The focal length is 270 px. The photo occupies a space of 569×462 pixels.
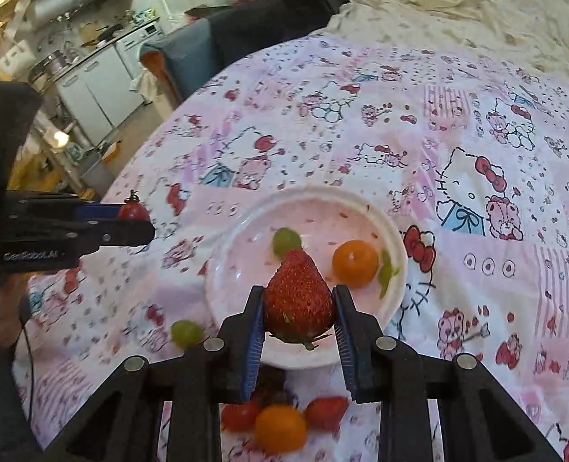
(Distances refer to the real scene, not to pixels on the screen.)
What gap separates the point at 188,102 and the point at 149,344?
1.376 feet

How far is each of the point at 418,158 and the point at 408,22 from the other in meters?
0.851

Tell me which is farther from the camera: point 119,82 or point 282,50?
point 119,82

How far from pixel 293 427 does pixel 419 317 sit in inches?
5.59

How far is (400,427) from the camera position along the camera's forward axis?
4.3 cm

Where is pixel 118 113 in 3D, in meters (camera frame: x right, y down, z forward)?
(-1.609, -1.104, 2.055)

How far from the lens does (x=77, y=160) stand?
172.0 centimetres

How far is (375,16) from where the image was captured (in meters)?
0.785

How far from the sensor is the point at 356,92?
0.431 metres

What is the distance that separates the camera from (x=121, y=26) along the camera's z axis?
5.764 feet

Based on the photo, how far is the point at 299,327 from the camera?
10.2cm

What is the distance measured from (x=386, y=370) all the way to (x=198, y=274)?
255 millimetres

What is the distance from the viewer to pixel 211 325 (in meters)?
0.259

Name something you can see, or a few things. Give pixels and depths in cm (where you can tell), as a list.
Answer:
- kitchen (82, 42)
- small tomato (240, 415): 18.1 cm
- blue chair (206, 47): 50.4 cm
- strawberry (297, 299): 10.7 cm
- orange fruit (279, 428): 16.1 cm

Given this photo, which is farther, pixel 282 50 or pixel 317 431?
pixel 282 50

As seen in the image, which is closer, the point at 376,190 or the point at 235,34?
the point at 376,190

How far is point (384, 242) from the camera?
25.6cm

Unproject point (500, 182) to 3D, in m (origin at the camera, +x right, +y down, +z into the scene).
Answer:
(0.260, -0.057, 0.246)
